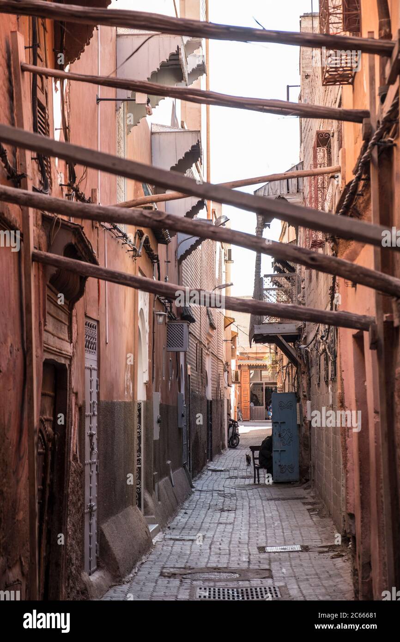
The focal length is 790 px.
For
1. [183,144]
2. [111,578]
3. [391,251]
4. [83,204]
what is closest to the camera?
[83,204]

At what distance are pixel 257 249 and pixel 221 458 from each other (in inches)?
1070

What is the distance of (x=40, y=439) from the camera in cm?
668

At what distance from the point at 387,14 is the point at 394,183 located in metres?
1.39

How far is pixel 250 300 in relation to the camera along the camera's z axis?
525 cm

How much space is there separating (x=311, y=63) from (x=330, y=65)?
14592 millimetres

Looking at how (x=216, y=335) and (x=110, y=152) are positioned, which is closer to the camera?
(x=110, y=152)

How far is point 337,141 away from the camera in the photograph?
1164 centimetres

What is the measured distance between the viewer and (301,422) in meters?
21.3

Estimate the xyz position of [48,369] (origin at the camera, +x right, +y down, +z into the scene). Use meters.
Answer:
(-1.37, 0.44, 7.12)

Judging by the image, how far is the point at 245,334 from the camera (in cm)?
7031

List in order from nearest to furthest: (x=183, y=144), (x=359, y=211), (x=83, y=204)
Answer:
(x=83, y=204) → (x=359, y=211) → (x=183, y=144)

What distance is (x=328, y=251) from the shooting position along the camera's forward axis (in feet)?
44.8

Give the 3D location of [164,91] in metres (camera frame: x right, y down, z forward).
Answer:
(-0.24, -1.54, 5.28)

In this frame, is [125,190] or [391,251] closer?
[391,251]

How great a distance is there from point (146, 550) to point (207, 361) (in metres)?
19.1

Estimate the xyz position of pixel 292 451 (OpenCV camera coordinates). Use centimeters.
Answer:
(237, 335, 2025)

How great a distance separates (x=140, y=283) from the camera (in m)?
5.14

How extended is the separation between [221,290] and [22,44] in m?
31.9

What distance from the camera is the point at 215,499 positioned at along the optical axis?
58.1 feet

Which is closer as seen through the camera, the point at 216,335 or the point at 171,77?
the point at 171,77

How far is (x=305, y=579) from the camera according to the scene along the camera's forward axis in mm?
9219

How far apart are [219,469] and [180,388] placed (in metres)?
6.93
